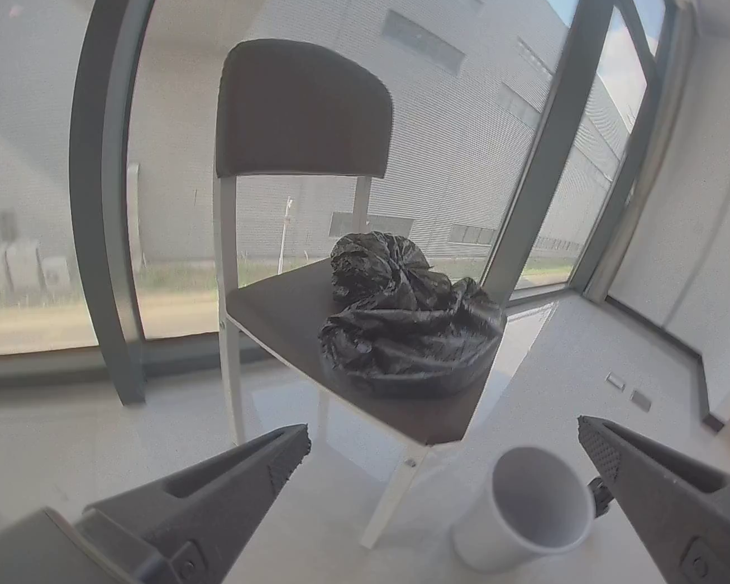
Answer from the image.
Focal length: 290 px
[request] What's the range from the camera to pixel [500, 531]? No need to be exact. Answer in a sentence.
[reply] The camera is 35 centimetres from pixel [500, 531].
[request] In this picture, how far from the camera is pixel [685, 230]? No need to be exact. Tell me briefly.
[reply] Around 146 centimetres.
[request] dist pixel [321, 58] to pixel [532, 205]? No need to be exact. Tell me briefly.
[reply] Close to 113 centimetres.
